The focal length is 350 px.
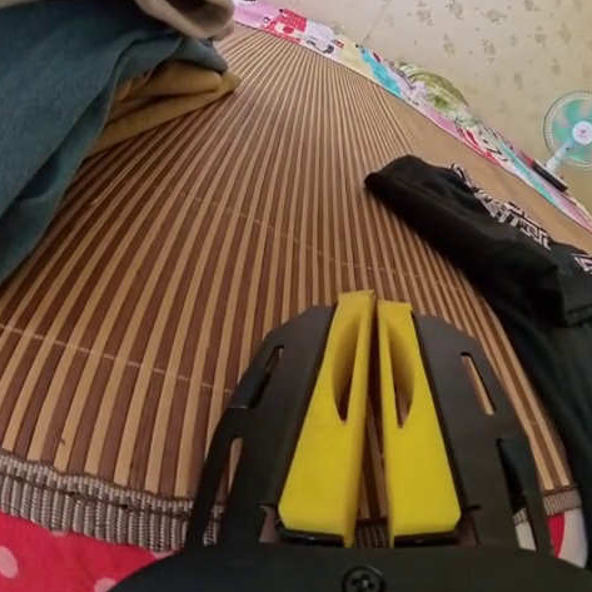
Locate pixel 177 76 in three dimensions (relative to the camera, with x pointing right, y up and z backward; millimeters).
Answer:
(-104, 173, -253)

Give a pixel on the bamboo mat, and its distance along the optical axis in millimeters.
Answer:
(188, 262), 178 millimeters

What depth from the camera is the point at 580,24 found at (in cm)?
105.9

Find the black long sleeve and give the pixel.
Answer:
(587, 374)

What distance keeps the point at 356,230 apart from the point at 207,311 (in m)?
0.139

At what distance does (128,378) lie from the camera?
12.7cm

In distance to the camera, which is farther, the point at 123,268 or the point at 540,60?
the point at 540,60

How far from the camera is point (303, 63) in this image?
614 mm

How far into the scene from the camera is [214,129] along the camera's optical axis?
0.928ft

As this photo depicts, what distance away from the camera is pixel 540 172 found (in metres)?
1.407

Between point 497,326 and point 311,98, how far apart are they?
390 millimetres

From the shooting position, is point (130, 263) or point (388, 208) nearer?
point (130, 263)

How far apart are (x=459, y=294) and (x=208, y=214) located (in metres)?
0.190

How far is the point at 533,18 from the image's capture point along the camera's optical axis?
1124 mm

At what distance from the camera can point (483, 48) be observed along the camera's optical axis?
1.301 m

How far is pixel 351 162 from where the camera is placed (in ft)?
1.141

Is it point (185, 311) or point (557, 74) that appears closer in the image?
point (185, 311)

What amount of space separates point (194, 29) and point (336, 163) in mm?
184

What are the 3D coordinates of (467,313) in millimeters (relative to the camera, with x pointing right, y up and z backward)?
(125, -13, -239)
